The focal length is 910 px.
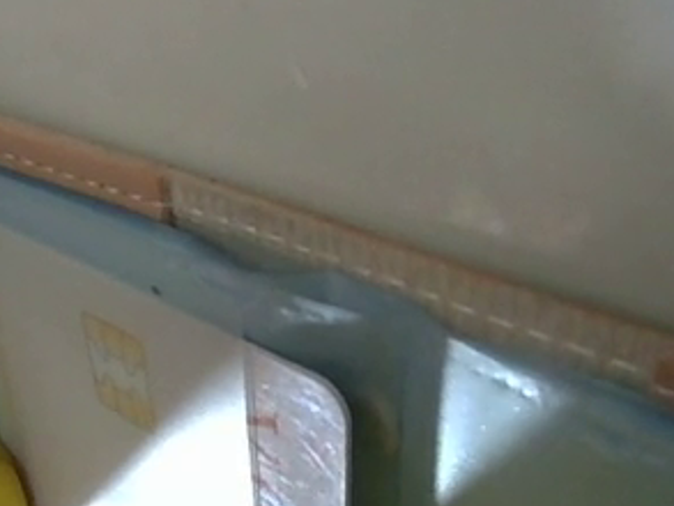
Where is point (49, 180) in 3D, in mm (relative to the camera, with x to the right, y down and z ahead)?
(-29, -7, 90)

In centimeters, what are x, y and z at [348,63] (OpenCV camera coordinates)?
(0.1, -1.3, 6.6)

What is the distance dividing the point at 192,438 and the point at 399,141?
0.038 m

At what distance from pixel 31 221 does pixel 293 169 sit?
1.34 inches

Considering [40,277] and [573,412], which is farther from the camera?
[40,277]

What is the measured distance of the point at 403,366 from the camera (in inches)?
2.68

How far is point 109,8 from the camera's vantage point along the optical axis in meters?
0.079

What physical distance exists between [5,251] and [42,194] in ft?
0.038

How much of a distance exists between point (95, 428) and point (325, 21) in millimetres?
54

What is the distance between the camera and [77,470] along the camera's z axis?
104mm

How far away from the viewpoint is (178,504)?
92 mm

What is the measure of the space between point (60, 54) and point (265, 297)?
0.032 m

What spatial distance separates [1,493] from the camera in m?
0.107

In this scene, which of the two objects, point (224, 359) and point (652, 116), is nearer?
point (652, 116)

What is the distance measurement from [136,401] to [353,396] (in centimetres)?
2.8

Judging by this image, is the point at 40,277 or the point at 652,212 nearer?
the point at 652,212

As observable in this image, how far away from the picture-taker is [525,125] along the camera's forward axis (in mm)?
59

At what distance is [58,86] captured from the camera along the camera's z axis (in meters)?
0.088

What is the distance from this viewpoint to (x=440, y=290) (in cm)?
6.5

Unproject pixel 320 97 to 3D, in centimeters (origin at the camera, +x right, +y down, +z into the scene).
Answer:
(-0.1, -1.1, 6.8)

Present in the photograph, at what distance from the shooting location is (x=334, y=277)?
7.0 centimetres
